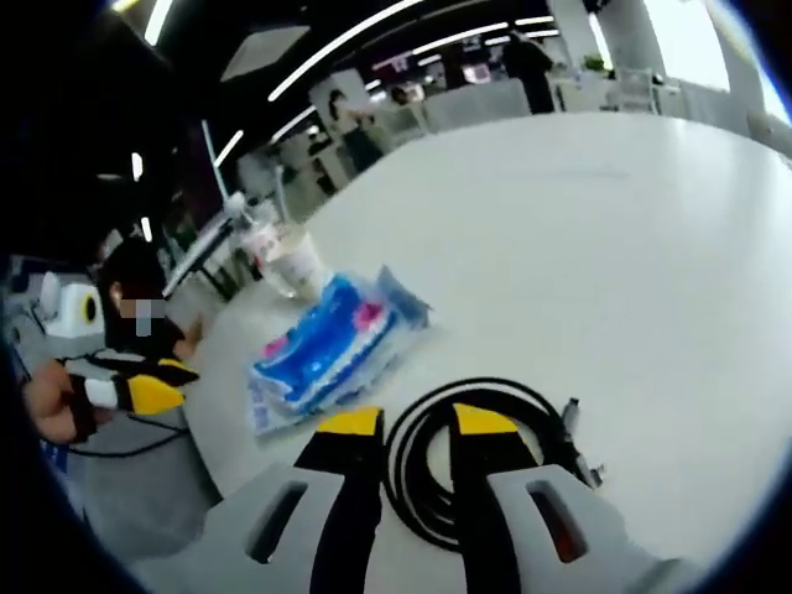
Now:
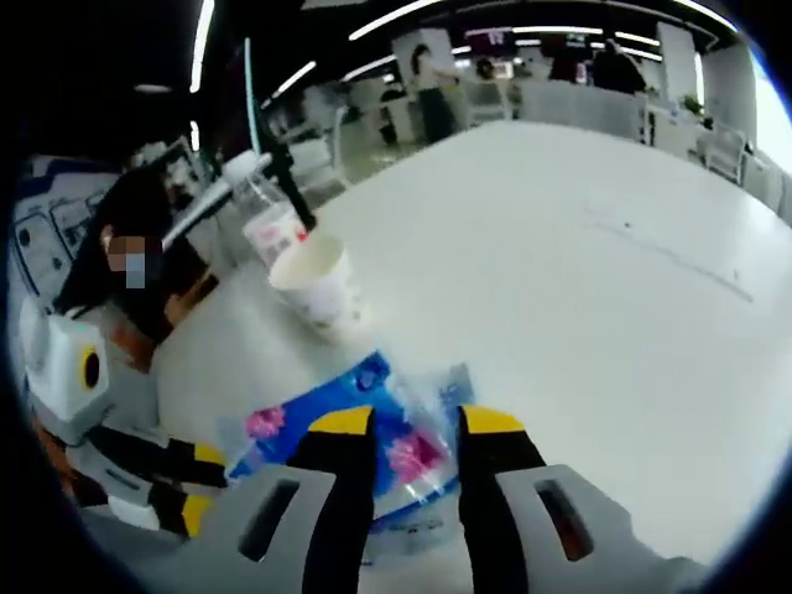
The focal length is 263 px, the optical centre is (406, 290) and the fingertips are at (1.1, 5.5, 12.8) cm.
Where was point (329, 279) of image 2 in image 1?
[302, 246]
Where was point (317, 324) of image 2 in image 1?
[300, 282]
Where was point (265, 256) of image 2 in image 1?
[259, 255]
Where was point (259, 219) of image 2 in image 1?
[252, 232]
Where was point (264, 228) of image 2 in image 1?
[255, 237]
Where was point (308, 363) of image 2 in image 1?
[299, 316]
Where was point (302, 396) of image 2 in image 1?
[297, 322]
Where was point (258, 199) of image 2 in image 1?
[249, 221]
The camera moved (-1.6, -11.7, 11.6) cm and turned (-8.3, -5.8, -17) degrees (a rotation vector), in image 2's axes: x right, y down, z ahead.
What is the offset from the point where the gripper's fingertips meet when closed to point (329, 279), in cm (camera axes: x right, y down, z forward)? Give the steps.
Same point in image 1: (302, 246)
Lens distortion: too large to triangulate
Estimated depth ≈ 17.5 cm
Right of the camera ≈ -5.3 cm
Down from the camera ≈ -0.8 cm
Offset = (right, down, depth) - fingertips = (-5.3, -0.8, 17.5) - (1.1, 5.5, 12.8) = (-6.4, -6.3, 4.7) cm
If I closed now, would that point be between the fingertips? no
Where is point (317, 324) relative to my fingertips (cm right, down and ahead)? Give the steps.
Same point in image 1: (300, 282)
Lens distortion: small
With the camera's turn undone = (300, 282) rotated by (8.3, 5.8, 17) degrees = (340, 218)
Parallax in y = 218 - 324 = -106 px
Pixels from centre = 218 - 290 = -72 px
Depth = (focal length * move down - pixels from centre * move ahead) / parallax = (263 * (-11.7) - (-72) * 11.6) / (-106) = (-3077.1 - (-835.2)) / (-106) = -2241.9 / (-106) = 21.2 cm
Right of the camera ≈ -7.5 cm
Down from the camera ≈ 2.9 cm
Offset = (right, down, depth) - fingertips = (-7.5, 2.9, 21.2) - (1.1, 5.5, 12.8) = (-8.6, -2.6, 8.4) cm
If I closed now, would that point be between the fingertips? no
